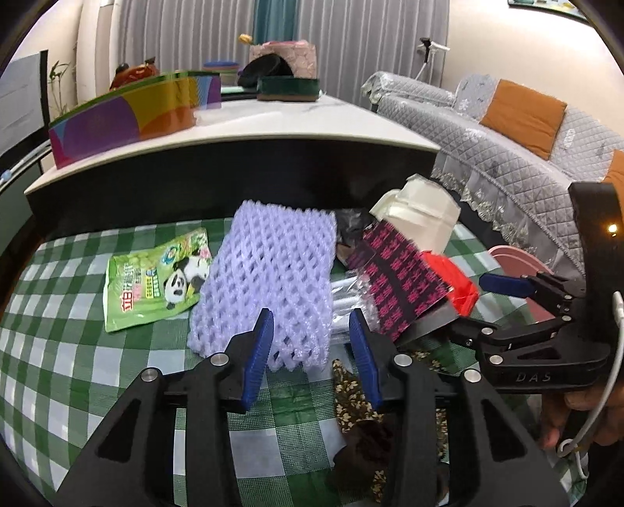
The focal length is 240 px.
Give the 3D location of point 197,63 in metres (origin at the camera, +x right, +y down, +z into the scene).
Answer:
(-0.920, -1.527, 1.294)

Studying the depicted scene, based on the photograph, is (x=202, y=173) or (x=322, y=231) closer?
(x=322, y=231)

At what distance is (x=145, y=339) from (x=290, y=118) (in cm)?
28.8

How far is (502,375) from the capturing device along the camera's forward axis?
76 millimetres

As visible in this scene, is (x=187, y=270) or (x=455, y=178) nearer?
(x=187, y=270)

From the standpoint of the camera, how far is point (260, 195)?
0.802 feet

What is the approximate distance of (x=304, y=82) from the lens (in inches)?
16.67

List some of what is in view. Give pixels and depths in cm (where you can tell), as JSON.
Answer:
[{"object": "brown flowered wrapper", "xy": [351, 394], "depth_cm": 12.5}, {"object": "colourful box", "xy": [125, 117]}, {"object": "lilac foam net", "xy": [269, 281]}, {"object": "higher white-topped table", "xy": [273, 129], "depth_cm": 21.6}, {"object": "grey sofa", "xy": [494, 144], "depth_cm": 57.6}, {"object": "green checked tablecloth", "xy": [59, 351]}]

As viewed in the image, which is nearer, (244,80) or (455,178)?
(244,80)

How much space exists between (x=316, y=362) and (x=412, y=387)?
0.252ft

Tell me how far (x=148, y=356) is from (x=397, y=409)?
0.552 feet

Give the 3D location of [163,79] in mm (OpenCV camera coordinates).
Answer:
(-158, -186, 167)

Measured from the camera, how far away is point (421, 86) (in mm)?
1279

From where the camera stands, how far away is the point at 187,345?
0.15 meters

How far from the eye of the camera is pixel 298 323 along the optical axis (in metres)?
0.14

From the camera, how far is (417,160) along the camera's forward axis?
0.24 meters

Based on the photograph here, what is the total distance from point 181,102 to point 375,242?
10.02 inches

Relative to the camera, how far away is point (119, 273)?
0.597 ft
